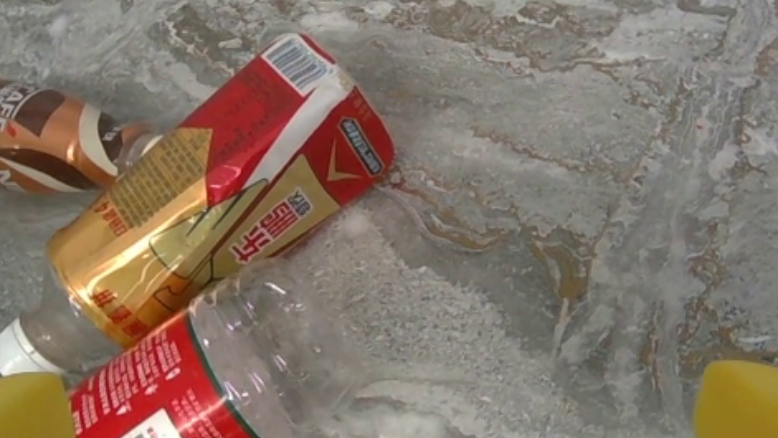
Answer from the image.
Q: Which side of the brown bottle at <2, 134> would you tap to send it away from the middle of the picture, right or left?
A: Right.
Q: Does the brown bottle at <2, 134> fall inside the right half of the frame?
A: No.
